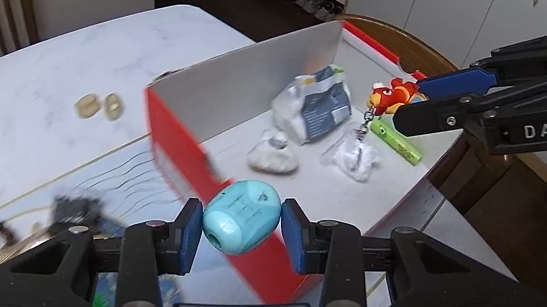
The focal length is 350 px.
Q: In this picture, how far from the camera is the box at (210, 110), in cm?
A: I'd say 37.7 cm.
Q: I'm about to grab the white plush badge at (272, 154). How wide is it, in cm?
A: Something like 4.8 cm.
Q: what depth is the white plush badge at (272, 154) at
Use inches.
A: Roughly 14.5 in from the viewpoint.
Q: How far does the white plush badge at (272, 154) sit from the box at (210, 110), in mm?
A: They're about 82 mm apart.
